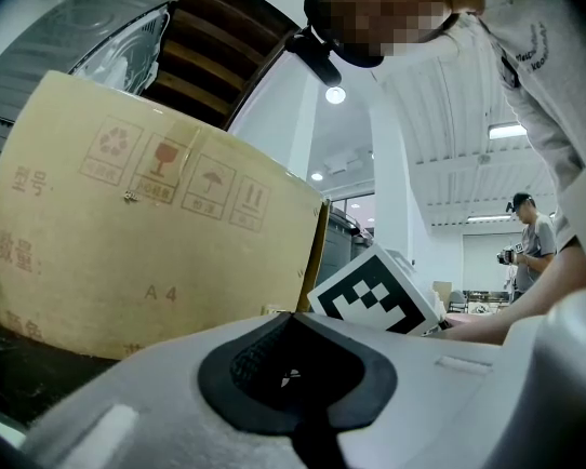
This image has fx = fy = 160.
Find the depth of the large cardboard sheet located at (135, 243).
A. 54.8 cm
B. 12.5 cm
C. 26.2 cm
Answer: B
The point at (300, 163): more than 100 cm from the lens or not?
A. No
B. Yes
Answer: A
i need the depth for the point at (389, 296)
A. 8.6 cm
B. 5.3 cm
C. 14.0 cm
Answer: A
Give me the range from the camera to the point at (321, 136).
A. 948.9 cm
B. 465.7 cm
Answer: B
How far is the large cardboard sheet located at (135, 243) to the point at (300, 163)?
A. 57.3 cm
B. 27.6 cm
Answer: A
